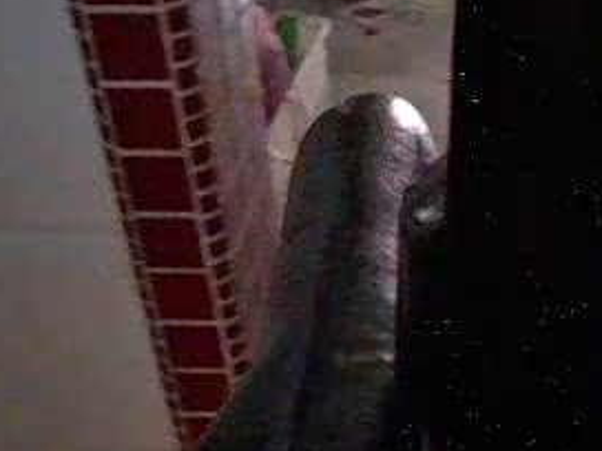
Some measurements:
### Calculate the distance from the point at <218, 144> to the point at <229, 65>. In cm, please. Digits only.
6.6

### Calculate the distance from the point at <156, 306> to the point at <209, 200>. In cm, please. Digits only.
10.8

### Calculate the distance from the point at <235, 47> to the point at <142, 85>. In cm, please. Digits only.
10.9

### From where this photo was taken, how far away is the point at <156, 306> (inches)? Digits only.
27.9

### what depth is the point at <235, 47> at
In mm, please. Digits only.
686

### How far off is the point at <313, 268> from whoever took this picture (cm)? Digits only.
7.4

